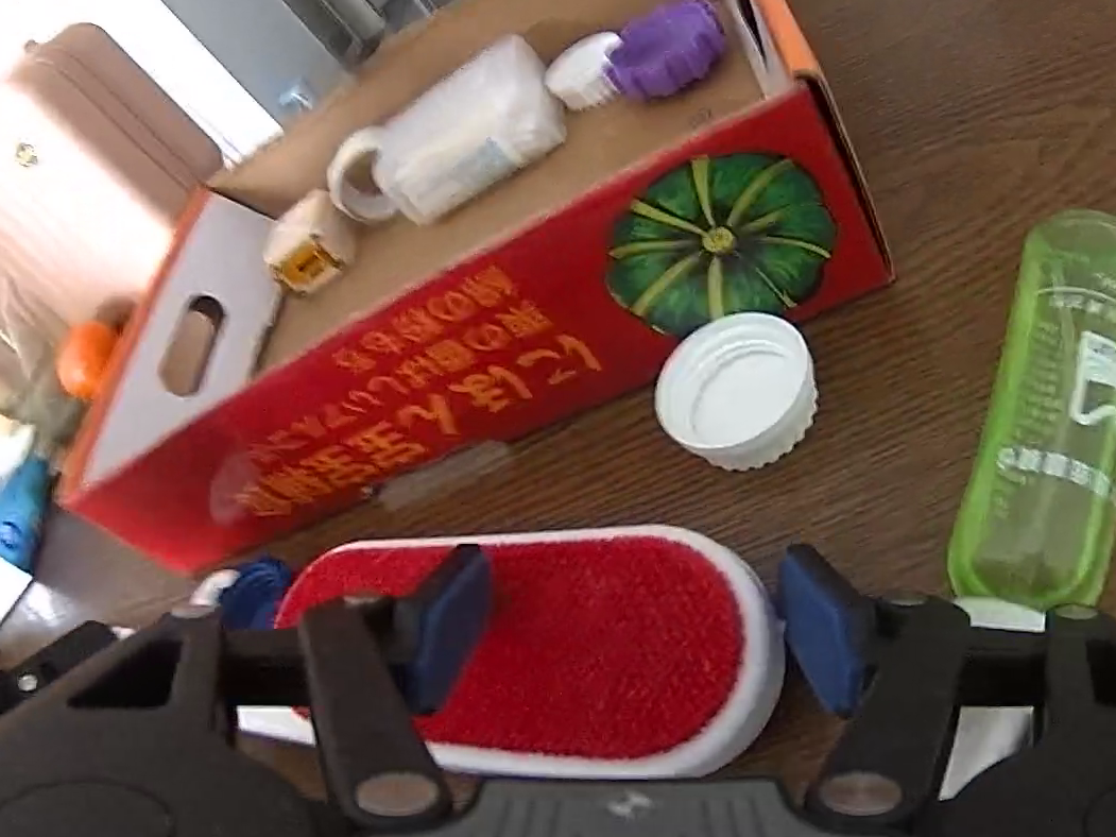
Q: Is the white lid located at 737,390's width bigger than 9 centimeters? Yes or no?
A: no
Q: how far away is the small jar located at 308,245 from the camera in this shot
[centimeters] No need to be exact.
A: 37 centimeters
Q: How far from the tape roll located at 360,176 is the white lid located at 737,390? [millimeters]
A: 267 millimeters
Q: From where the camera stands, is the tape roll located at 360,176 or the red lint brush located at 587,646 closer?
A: the red lint brush
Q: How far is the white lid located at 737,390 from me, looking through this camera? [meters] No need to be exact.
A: 0.19 meters
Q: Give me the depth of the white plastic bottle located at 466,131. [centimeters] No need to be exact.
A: 33 centimeters
